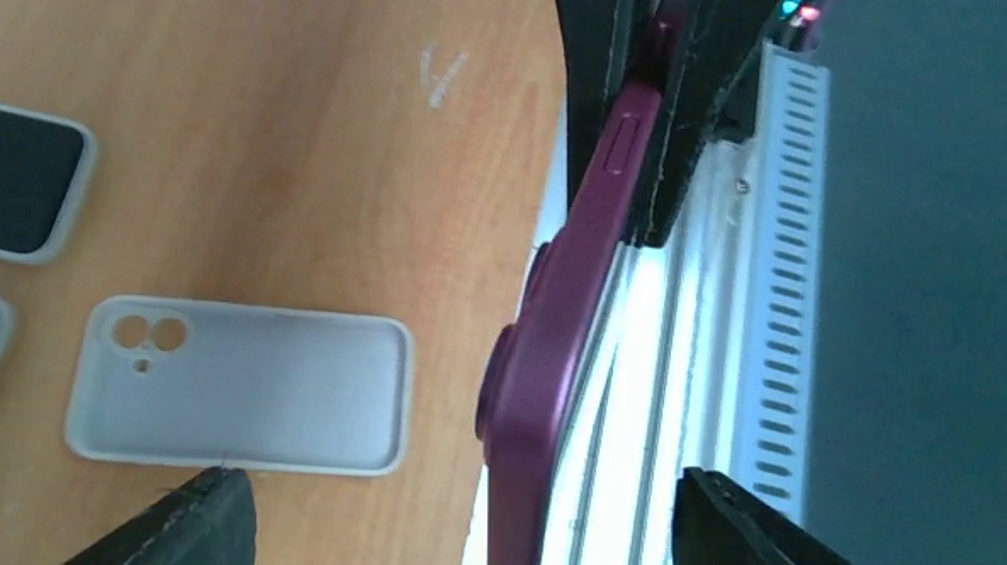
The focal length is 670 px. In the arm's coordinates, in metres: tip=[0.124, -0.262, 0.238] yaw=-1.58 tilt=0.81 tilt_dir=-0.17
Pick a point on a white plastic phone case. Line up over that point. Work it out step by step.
White plastic phone case: at (185, 384)
Spot straight below the gripper: (462, 505)
Error right in the image ≈ -0.094 m
Error up in the image ≈ 0.052 m
Image right, in the arm's axes = (cos(yaw), sin(yaw)) = (cos(-1.58), sin(-1.58)) = (-0.009, -1.000)
Image up, in the arm's axes = (-sin(yaw), cos(yaw)) = (1.000, -0.009)
Move = error right × image right + error up × image up = -0.094 × (-0.009, -1.000) + 0.052 × (1.000, -0.009) = (0.053, 0.094) m
Goal = tip + move = (0.124, -0.262) + (0.053, 0.094) = (0.177, -0.168) m
Distance to move = √(0.053² + 0.094²) = 0.108 m
Lined up to begin with (within 0.02 m)? 0.108 ≥ 0.02, so no
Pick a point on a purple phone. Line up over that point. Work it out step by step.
Purple phone: at (534, 369)
Spot straight below the gripper: (462, 505)
Error right in the image ≈ 0.004 m
Error up in the image ≈ 0.015 m
Image right, in the arm's axes = (cos(yaw), sin(yaw)) = (cos(-1.58), sin(-1.58)) = (-0.009, -1.000)
Image up, in the arm's axes = (-sin(yaw), cos(yaw)) = (1.000, -0.009)
Move = error right × image right + error up × image up = 0.004 × (-0.009, -1.000) + 0.015 × (1.000, -0.009) = (0.015, -0.004) m
Goal = tip + move = (0.124, -0.262) + (0.015, -0.004) = (0.139, -0.266) m
Distance to move = √(0.015² + (-0.004)²) = 0.016 m
Lined up to begin with (within 0.02 m)? 0.016 < 0.02, so yes
